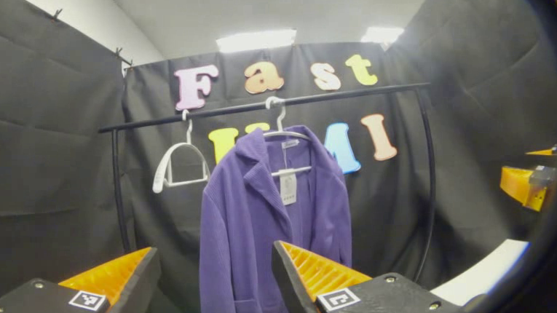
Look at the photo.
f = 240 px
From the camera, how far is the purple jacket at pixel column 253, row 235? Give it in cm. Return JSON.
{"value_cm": 42.6}
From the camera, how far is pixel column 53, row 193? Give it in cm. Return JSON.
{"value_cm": 61.2}
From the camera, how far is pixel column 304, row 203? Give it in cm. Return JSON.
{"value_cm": 57.3}
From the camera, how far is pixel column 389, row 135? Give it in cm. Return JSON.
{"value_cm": 119.3}
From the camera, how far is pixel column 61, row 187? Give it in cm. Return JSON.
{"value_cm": 66.1}
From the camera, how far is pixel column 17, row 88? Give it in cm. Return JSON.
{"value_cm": 42.9}
